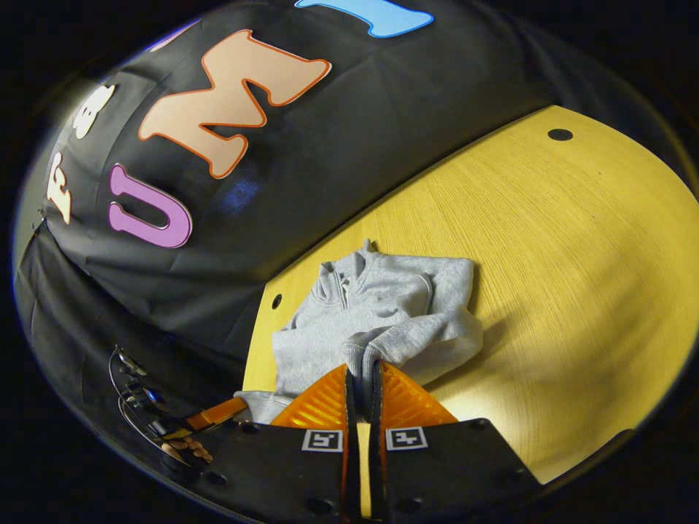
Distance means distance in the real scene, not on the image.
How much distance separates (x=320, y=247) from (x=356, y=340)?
51.2 cm

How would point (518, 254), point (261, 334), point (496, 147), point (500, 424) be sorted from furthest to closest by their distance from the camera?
1. point (261, 334)
2. point (496, 147)
3. point (518, 254)
4. point (500, 424)

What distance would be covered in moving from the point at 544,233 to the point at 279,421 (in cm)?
34.3

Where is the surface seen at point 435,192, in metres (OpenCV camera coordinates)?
(0.174, -0.162, 0.434)

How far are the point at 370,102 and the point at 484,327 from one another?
1.434 feet

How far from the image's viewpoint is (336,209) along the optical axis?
51.4cm

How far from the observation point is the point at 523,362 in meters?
0.170

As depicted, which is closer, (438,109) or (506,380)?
(506,380)

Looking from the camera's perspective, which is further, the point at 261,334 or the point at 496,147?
the point at 261,334

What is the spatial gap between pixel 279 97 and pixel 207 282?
0.609 metres

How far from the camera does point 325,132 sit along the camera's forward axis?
37.3 cm

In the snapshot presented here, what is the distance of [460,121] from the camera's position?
348mm

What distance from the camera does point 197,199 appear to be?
1.464 feet

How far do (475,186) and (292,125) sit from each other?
0.363 metres

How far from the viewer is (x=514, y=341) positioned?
7.57 inches

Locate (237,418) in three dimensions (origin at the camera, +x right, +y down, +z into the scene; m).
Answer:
(-0.258, 0.389, 0.361)

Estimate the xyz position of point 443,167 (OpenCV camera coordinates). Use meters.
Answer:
(0.207, -0.242, 0.456)

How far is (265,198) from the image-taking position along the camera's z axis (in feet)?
1.570

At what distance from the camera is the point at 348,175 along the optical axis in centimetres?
44.8

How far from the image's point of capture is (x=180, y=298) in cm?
60.9

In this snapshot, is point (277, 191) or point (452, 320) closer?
point (452, 320)

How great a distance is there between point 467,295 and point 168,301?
0.827 metres

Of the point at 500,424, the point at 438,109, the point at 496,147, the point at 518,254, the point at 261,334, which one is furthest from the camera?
the point at 261,334
